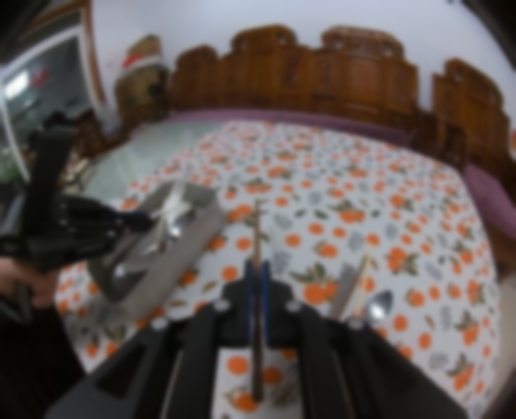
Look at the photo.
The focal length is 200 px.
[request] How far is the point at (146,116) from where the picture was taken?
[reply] 1540 mm
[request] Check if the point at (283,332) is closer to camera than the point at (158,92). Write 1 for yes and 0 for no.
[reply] 1
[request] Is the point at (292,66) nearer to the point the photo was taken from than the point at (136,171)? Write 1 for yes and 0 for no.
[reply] 0
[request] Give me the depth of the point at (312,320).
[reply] 69 mm
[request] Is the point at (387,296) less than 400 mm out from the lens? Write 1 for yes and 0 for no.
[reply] 1
